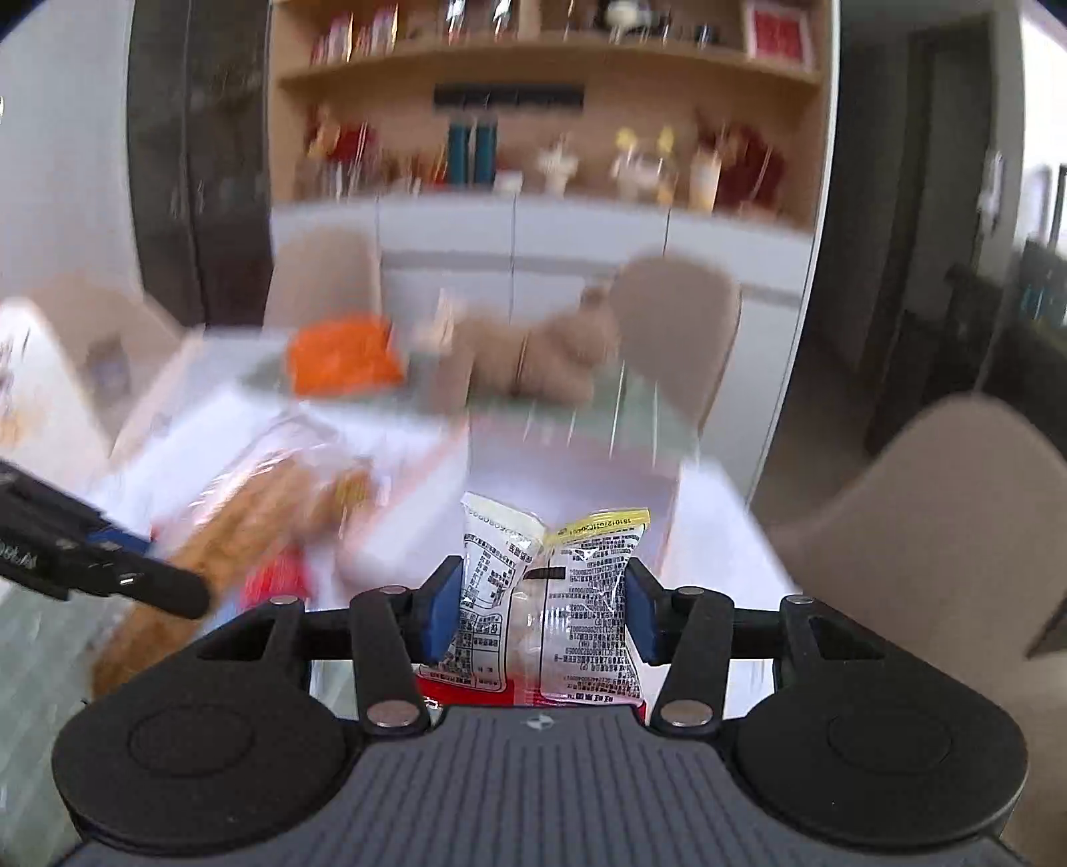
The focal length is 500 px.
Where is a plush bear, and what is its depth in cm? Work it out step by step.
Pixel: (553, 359)
Endpoints: (432, 383), (619, 338)
Size in the image = sqrt((619 - 432)^2 + (383 - 338)^2) = 192 px
Physical size ≈ 22.6 cm
Distance = focal length * physical size / size in the image = 500 * 22.6 / 192 = 58.9 cm
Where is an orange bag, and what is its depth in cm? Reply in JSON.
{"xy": [342, 356], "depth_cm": 60.1}
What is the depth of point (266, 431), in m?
0.528
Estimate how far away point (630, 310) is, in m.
0.996
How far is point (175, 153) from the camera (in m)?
1.253
